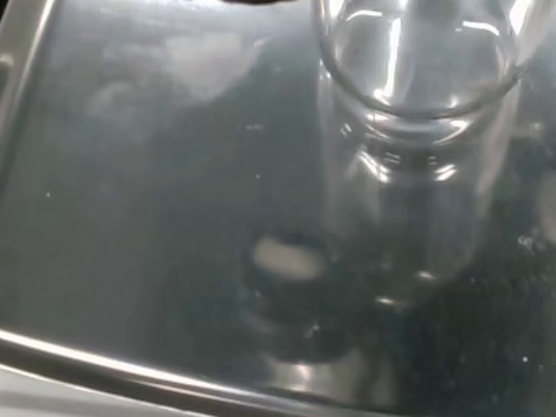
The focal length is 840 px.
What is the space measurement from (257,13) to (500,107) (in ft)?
0.200

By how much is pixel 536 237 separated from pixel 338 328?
4.6 cm

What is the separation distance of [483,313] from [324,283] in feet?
0.108

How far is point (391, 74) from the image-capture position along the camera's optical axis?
0.616 ft

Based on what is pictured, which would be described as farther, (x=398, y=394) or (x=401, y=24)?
(x=401, y=24)

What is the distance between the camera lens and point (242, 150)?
0.609 feet

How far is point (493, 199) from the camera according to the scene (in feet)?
0.576

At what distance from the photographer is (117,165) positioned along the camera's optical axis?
0.612ft

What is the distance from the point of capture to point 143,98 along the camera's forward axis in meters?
0.193

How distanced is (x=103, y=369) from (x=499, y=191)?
89mm

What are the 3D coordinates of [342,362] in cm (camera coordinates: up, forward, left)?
(-3.1, 16.5, -1.3)

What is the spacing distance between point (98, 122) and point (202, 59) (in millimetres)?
27

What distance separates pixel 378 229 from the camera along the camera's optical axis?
0.175m

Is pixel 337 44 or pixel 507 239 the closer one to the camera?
pixel 507 239

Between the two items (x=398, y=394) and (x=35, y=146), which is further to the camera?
(x=35, y=146)

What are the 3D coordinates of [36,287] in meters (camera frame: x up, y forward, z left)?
(-0.016, 0.177, 0.049)

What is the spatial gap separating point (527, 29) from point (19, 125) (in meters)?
0.117

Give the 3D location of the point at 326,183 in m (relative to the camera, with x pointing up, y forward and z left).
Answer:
(0.006, 0.181, -0.010)

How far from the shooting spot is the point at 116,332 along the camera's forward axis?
0.171 metres

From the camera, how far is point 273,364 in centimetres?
16.6

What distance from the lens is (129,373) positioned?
16.7 centimetres
